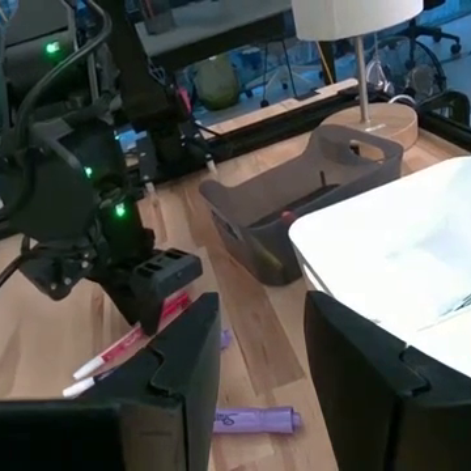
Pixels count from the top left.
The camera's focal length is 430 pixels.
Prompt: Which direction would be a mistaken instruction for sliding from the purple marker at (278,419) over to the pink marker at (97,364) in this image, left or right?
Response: right

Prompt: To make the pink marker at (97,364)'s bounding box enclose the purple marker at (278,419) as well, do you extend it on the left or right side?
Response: right

